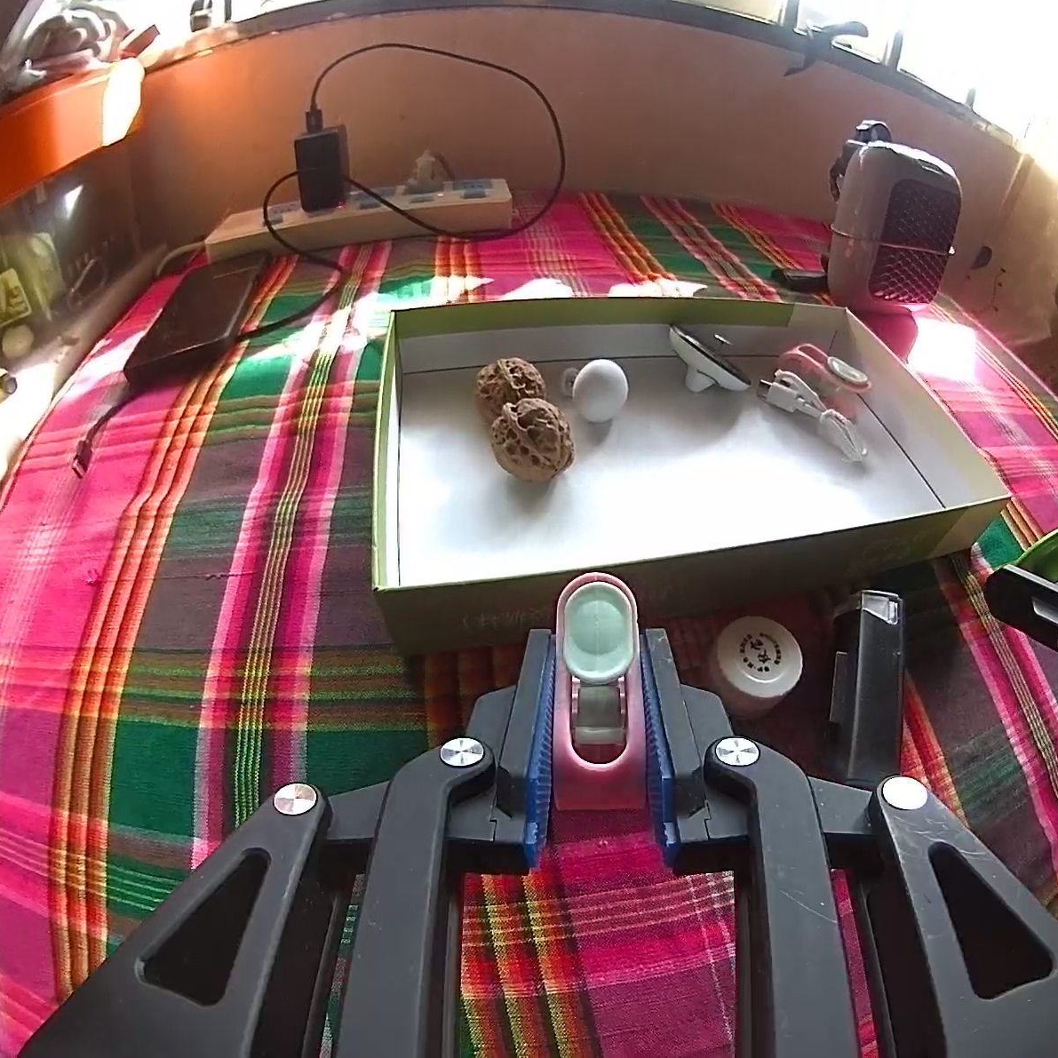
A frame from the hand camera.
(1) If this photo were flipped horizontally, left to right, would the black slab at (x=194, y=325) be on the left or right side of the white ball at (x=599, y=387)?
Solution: Right.
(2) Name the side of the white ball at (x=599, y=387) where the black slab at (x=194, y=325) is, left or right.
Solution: Left.
